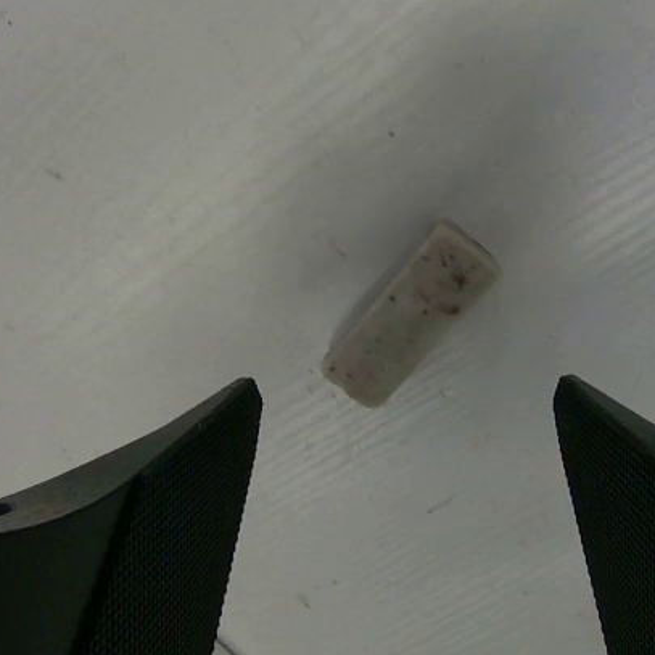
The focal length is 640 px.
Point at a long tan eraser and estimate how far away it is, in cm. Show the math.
Location: (435, 287)
Edges: (343, 389), (476, 242)
Apparent span = sqrt((476 - 343)^2 + (389 - 242)^2) = 198 px
True span ≈ 5.4 cm
Distance from the camera = focal length * true span / apparent span = 640 * 5.4 / 198 = 17.5 cm
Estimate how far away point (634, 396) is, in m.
0.181
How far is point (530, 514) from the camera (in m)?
0.197
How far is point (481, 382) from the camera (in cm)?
18.3
